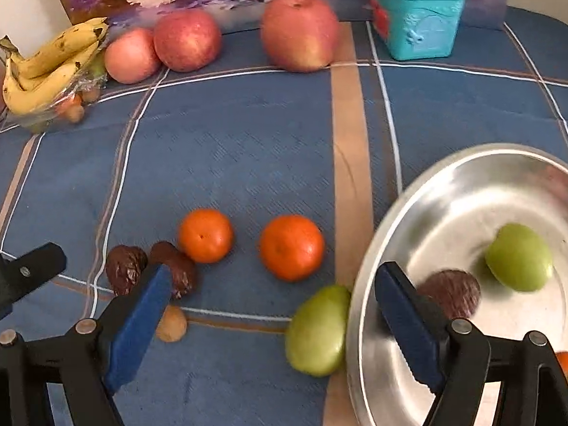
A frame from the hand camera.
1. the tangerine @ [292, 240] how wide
~3.9 centimeters.
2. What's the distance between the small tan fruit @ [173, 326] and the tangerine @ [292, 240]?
~9.4 centimeters.
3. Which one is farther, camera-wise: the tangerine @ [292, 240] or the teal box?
The teal box.
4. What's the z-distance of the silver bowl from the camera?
~17.4 centimeters.
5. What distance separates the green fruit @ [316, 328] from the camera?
~13.8 centimeters.
